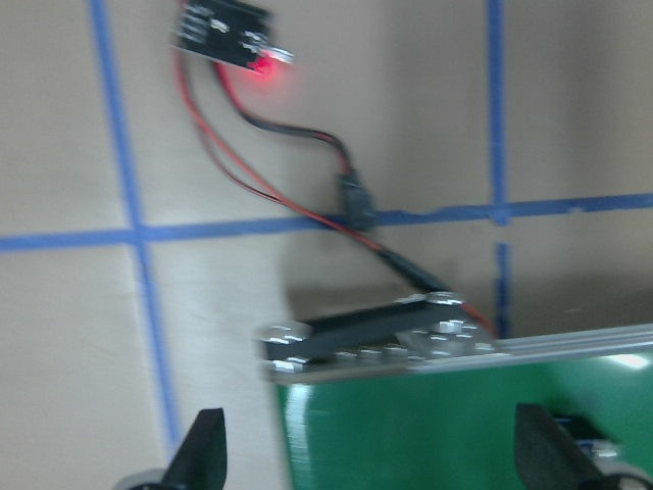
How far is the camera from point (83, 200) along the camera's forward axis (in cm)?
30.5

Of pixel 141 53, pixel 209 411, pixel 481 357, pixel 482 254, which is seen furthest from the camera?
pixel 482 254

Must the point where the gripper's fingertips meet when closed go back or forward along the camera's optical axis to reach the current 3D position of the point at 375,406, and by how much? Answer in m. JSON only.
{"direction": "forward", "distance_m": 0.102}

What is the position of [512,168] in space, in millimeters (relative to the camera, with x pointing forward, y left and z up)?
(312, -121, 52)

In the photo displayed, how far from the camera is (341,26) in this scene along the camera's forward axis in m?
0.291

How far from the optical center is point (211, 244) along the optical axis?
0.314 meters

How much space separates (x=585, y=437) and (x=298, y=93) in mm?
264

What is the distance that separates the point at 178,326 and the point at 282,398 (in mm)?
105

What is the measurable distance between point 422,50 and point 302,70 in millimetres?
76

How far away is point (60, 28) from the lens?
11.18 inches

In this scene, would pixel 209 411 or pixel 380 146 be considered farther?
pixel 380 146

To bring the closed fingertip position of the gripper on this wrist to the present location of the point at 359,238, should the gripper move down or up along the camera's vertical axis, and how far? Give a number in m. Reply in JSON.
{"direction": "up", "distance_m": 0.063}

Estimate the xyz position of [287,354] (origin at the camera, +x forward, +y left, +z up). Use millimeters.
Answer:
(256, 23, -58)

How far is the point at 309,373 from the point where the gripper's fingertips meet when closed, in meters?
0.100

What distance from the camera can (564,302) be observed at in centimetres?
33.2

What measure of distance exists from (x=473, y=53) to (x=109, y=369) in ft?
1.051

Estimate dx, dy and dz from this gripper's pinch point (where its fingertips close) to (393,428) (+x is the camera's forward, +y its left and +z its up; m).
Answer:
(0.105, -0.023, -0.044)

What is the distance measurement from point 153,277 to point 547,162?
272mm

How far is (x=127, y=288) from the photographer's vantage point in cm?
31.8

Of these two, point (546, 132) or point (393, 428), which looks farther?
point (546, 132)

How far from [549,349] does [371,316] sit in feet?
0.331

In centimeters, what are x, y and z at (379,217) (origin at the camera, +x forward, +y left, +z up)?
(31.5, -3.3, 1.9)

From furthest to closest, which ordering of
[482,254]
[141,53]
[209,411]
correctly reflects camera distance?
[482,254], [141,53], [209,411]

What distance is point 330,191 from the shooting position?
310 millimetres

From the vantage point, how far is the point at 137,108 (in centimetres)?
29.5

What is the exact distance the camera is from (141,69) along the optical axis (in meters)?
0.291
